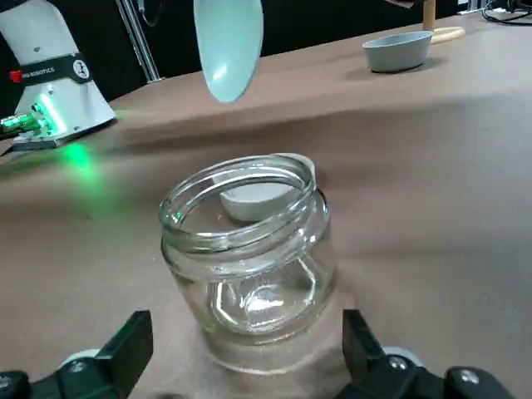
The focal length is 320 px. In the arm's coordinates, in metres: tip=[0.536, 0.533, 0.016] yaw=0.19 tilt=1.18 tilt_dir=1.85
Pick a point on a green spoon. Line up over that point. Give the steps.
Green spoon: pixel (228, 46)
Going straight down, the gripper lands at: (255, 329)
Offset right in the image ≈ -0.015 m
Offset up in the image ≈ 0.293 m
Image right, in the arm's axes = (cos(yaw), sin(yaw)) = (cos(0.19), sin(0.19)) = (0.982, 0.189)
Image up, in the arm's axes = (-sin(yaw), cos(yaw)) = (-0.189, 0.982)
Move = offset right · image right + offset up · image up = -0.015 · (0.982, 0.189) + 0.293 · (-0.189, 0.982) = (-0.070, 0.285) m
New position = tip + move = (0.536, 0.533) + (-0.070, 0.285) = (0.466, 0.818) m
Length of the move = √((-0.070)² + 0.285²) = 0.293 m
Lined up before the move (within 0.02 m)? 0.293 ≥ 0.02, so no
